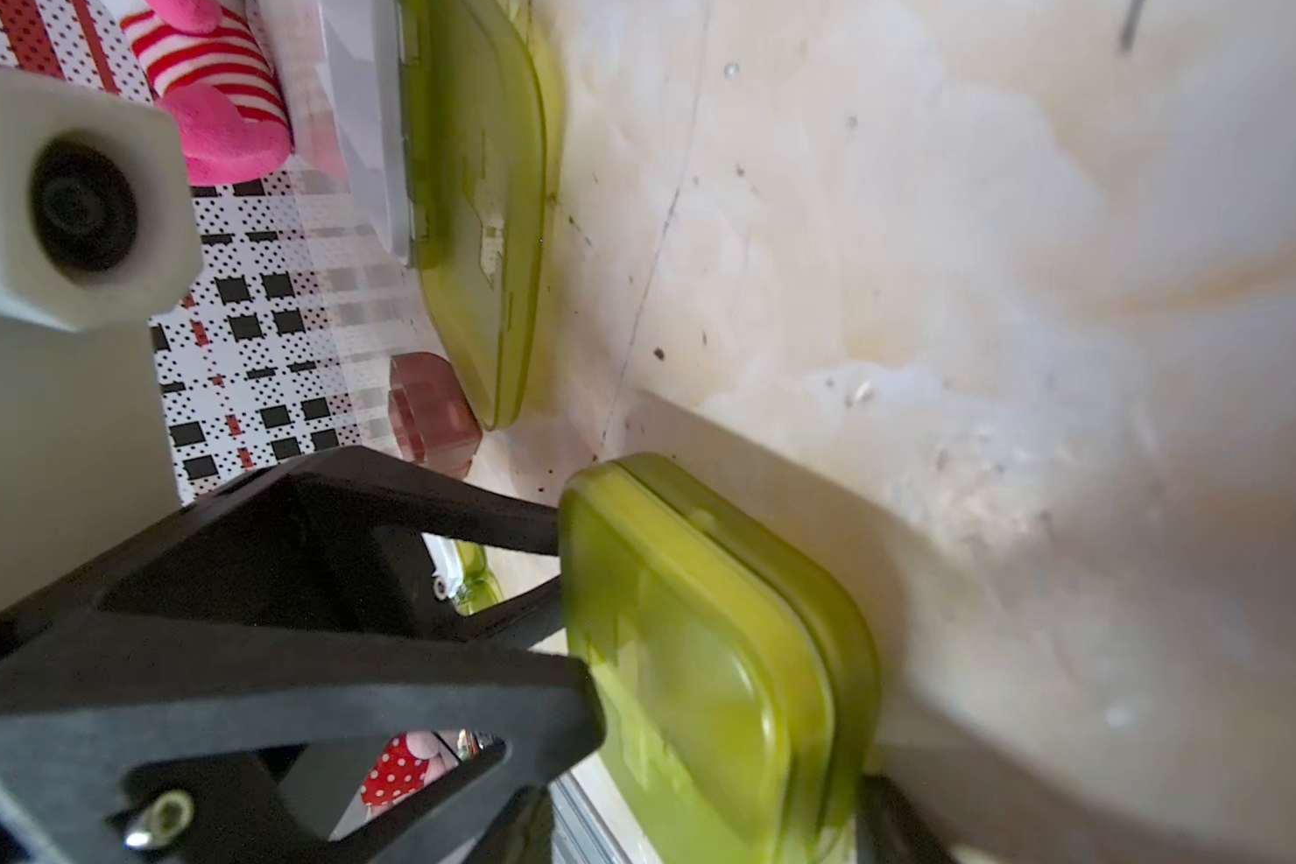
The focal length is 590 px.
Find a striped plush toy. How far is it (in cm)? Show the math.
Pixel: (196, 49)
Endpoints: (153, 90), (254, 38)
Span in the image = sqrt((254 - 153)^2 + (90 - 38)^2) = 114 px
Actual span: about 6.8 cm
Distance = focal length * actual span / span in the image = 590 * 6.8 / 114 = 35.2 cm
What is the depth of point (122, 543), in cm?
12.0
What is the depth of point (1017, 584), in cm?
6.8
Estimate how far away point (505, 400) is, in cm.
16.8
